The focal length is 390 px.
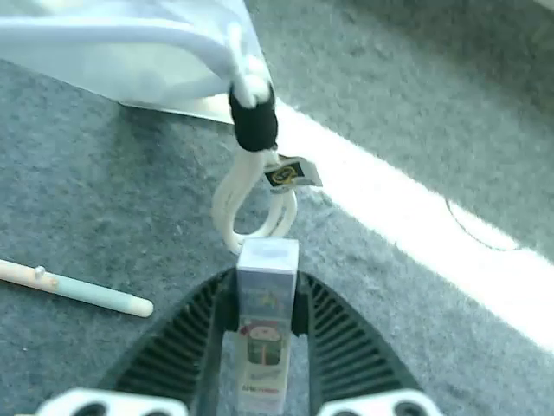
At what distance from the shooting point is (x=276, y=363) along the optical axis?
135 mm

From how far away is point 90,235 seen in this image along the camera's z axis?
0.276 meters

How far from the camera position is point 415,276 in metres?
0.287

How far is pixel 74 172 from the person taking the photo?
0.286 metres

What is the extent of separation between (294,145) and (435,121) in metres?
0.118

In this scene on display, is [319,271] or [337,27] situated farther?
[337,27]

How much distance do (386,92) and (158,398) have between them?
298 millimetres

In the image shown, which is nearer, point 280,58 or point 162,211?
point 162,211

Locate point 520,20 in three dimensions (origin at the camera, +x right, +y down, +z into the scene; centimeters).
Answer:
(20.8, -16.7, 34.6)

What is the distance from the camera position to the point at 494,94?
328mm

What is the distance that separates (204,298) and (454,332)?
23.1cm

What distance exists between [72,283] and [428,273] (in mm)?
247

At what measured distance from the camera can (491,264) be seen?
0.963ft

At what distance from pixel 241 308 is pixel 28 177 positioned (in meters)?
0.239

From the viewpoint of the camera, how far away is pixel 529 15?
0.348 m

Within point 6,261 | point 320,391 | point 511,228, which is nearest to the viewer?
point 320,391

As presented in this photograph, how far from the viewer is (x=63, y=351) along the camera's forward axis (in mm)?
256

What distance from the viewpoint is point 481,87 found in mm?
329

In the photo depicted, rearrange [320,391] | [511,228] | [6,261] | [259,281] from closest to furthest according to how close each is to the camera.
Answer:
[320,391] → [259,281] → [6,261] → [511,228]

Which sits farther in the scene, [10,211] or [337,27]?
[337,27]

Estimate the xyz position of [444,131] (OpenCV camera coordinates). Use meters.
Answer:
(0.128, -0.062, 0.317)

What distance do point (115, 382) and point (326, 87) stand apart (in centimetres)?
28.2

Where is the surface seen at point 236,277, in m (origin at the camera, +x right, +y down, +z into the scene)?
(-0.016, 0.022, 0.122)
